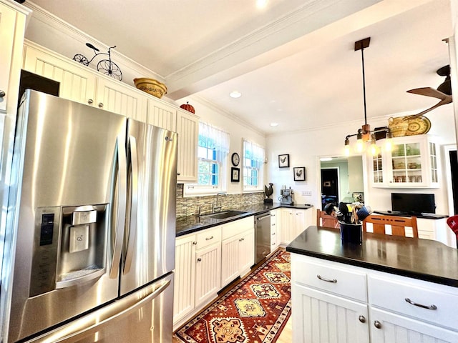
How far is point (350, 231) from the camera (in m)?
1.559
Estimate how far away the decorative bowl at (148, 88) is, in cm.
192.2
